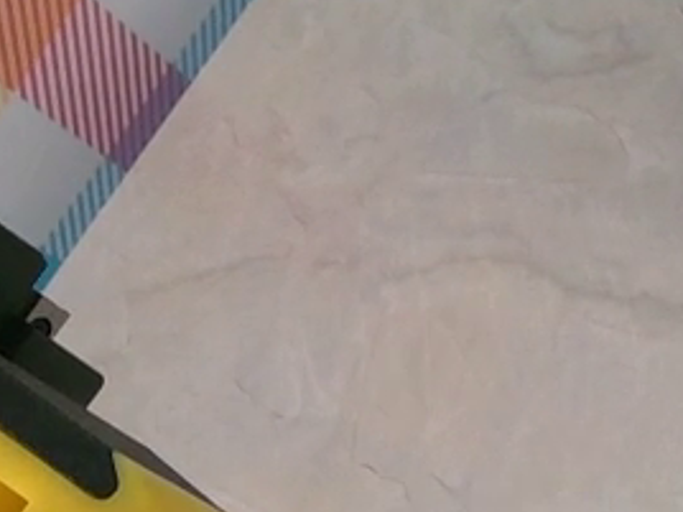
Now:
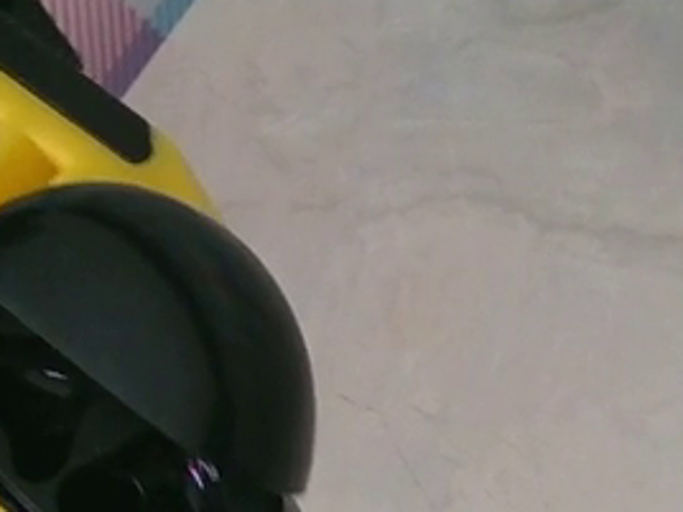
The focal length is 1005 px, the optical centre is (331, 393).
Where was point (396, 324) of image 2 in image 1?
[419, 390]
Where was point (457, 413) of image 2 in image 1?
[481, 487]
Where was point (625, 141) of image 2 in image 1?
[654, 203]
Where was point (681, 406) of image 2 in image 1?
out of view
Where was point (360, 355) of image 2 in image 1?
[383, 421]
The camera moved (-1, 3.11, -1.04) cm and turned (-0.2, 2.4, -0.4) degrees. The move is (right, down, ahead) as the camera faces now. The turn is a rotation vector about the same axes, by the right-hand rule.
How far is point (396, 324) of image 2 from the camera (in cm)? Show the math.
Same point in image 1: (419, 390)
Lens distortion: small
Corrected for the turn = (419, 390) rotated by (0.2, -2.4, 0.4) degrees = (377, 387)
Parallax in y = 387 - 324 = 63 px
Pixels from centre = 387 - 393 = -6 px
Depth = (focal length * move down - pixels from centre * move ahead) / parallax = (1005 * 3.11 - (-6) * (-1.04)) / 63 = (3125.55 - 6.24) / 63 = 3119.31 / 63 = 49.5 cm
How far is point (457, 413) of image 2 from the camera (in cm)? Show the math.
Same point in image 1: (481, 487)
Lens distortion: small
Corrected for the turn = (481, 487) rotated by (0.2, -2.4, 0.4) degrees = (438, 484)
Parallax in y = 484 - 413 = 71 px
Pixels from centre = 484 - 393 = 91 px
Depth = (focal length * move down - pixels from centre * move ahead) / parallax = (1005 * 3.11 - 91 * (-1.04)) / 71 = (3125.55 - (-94.64)) / 71 = 3220.19 / 71 = 45.4 cm
